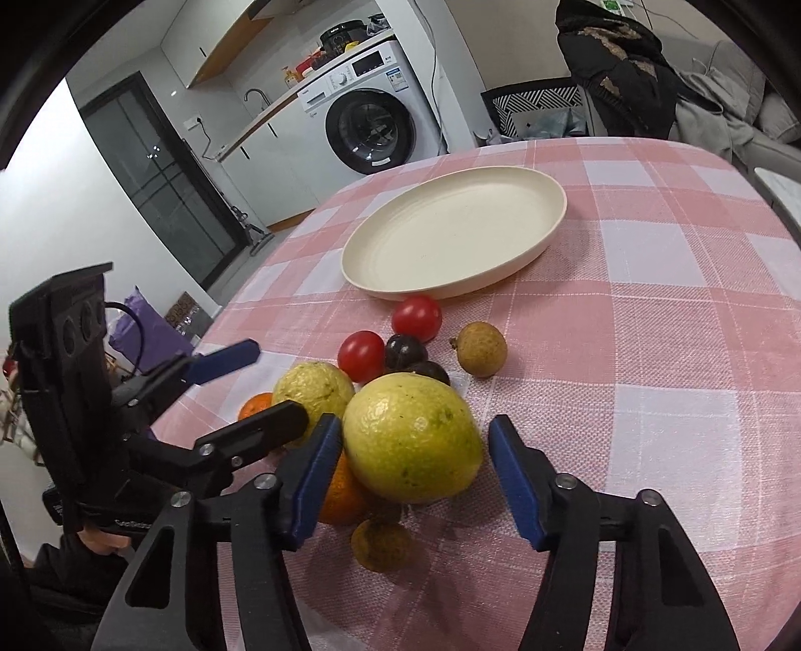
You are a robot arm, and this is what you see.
If depth keying removed only the more distant of the brown fruit seen at [479, 346] and the large yellow-green round fruit seen at [413, 441], would the large yellow-green round fruit seen at [413, 441] disappear from the picture?
no
For an observer way out past the large yellow-green round fruit seen at [413, 441] and the brown fruit seen at [479, 346], facing the camera, which would be the foreground object, the large yellow-green round fruit seen at [413, 441] or the brown fruit seen at [479, 346]?
the brown fruit
